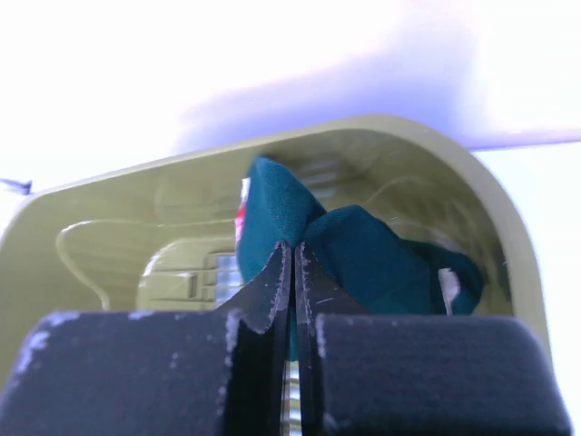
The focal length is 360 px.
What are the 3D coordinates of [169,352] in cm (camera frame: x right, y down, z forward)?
(-1.2, 1.3, 3.4)

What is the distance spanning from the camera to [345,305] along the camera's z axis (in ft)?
0.264

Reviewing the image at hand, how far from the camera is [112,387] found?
32 millimetres

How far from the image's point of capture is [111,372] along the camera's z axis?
3.3cm

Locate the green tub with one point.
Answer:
(408, 154)

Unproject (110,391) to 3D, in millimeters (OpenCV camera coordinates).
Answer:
(-16, 16, 32)

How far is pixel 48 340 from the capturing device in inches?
1.38

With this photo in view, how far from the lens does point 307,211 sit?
6.13 inches

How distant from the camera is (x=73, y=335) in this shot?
35 mm

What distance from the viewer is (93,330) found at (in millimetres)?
35

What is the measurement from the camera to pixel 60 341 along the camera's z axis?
0.114ft
